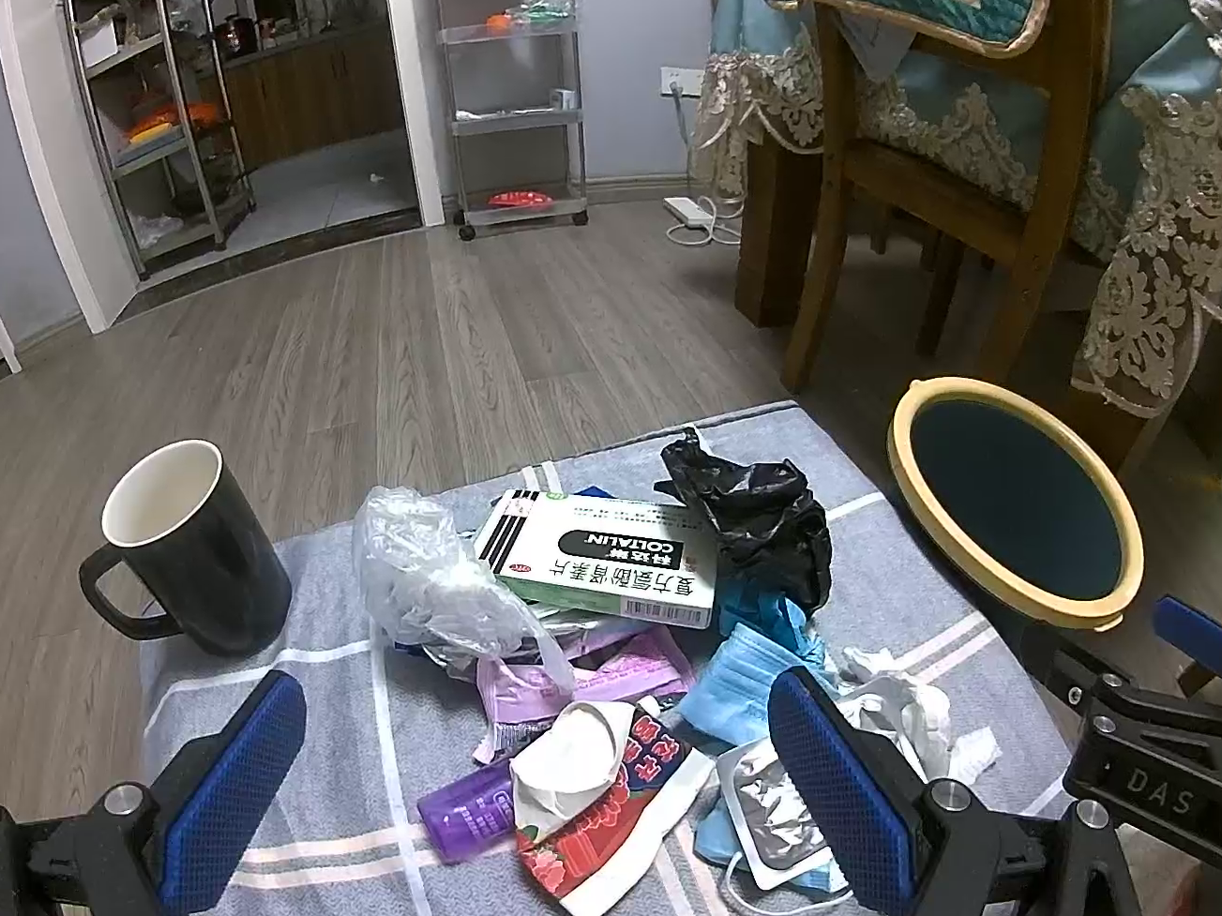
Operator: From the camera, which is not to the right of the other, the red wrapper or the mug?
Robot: the mug
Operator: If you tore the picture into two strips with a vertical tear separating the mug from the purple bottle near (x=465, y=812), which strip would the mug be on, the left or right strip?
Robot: left
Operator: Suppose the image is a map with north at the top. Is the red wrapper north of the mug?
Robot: no
